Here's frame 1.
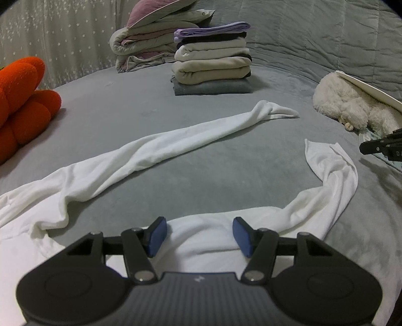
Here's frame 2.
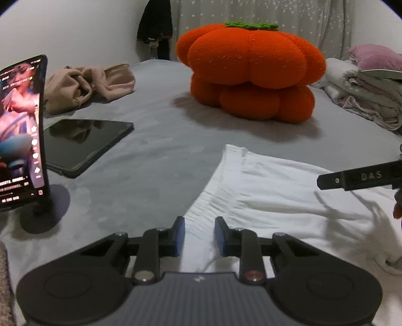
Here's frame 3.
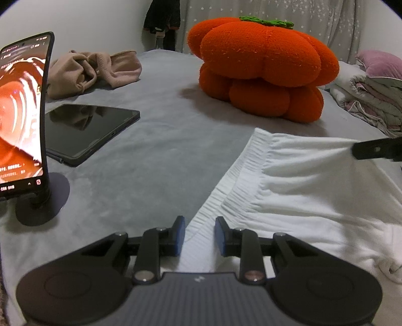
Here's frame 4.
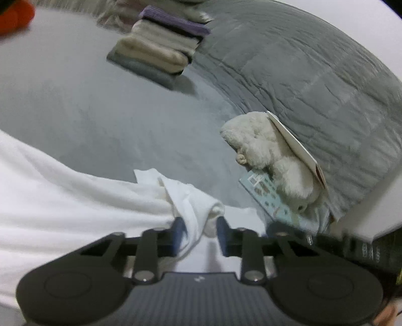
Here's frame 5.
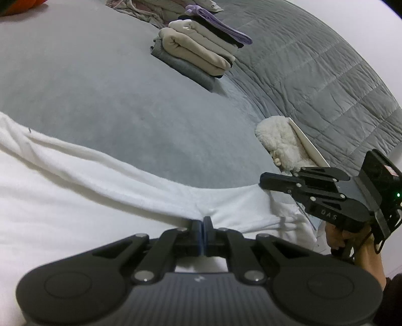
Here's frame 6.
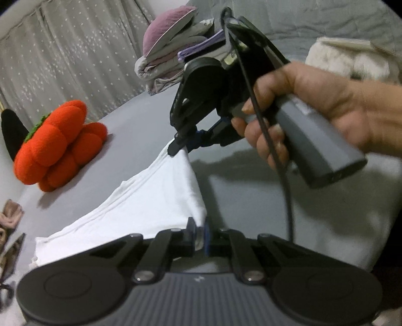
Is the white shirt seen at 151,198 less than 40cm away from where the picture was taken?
yep
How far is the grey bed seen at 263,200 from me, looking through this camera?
19.9cm
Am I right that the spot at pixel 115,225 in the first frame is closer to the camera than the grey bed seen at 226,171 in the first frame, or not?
yep
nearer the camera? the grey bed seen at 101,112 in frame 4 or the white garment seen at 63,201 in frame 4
the white garment
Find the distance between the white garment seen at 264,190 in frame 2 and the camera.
21.5cm
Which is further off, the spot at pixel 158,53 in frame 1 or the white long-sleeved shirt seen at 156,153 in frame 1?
the spot at pixel 158,53 in frame 1
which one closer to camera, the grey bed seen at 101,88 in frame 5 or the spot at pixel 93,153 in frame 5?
the spot at pixel 93,153 in frame 5
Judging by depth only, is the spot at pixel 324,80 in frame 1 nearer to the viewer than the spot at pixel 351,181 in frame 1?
nope
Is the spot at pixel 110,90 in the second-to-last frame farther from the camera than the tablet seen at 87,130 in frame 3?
nope
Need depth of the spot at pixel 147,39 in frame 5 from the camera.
43.9cm
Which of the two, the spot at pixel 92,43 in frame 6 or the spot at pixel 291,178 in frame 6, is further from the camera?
the spot at pixel 92,43 in frame 6
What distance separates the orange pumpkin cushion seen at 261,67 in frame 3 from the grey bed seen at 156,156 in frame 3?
24.5cm
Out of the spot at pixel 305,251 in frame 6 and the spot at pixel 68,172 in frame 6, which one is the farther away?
the spot at pixel 68,172 in frame 6
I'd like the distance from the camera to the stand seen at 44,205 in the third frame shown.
15.7cm
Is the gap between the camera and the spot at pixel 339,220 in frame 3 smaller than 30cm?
yep
